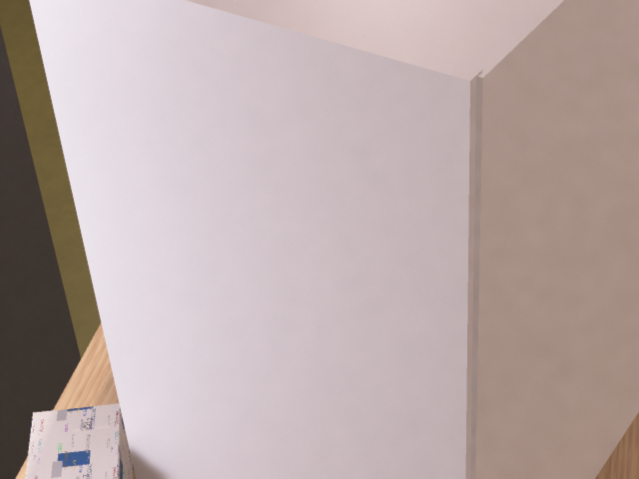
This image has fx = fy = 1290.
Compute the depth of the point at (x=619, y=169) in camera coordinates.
The range from the camera to the point at (x=619, y=169) is 0.834m.
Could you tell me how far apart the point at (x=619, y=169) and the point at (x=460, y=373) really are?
Measured point to point, the point at (x=619, y=169) and the point at (x=460, y=373) are 0.196m apart.
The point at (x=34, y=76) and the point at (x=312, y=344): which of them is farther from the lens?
Between the point at (x=34, y=76) and the point at (x=312, y=344), the greater distance from the camera belongs to the point at (x=34, y=76).
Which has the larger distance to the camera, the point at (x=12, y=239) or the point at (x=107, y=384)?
Comparing how far the point at (x=12, y=239) and the point at (x=107, y=384) are from the camera, the farther is the point at (x=12, y=239).
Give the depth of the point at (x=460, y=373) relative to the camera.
The picture puts the point at (x=460, y=373) at a depth of 0.731m.
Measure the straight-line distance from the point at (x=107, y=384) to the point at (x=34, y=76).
The distance of the point at (x=107, y=384) from the point at (x=34, y=76) is about 2.153m.
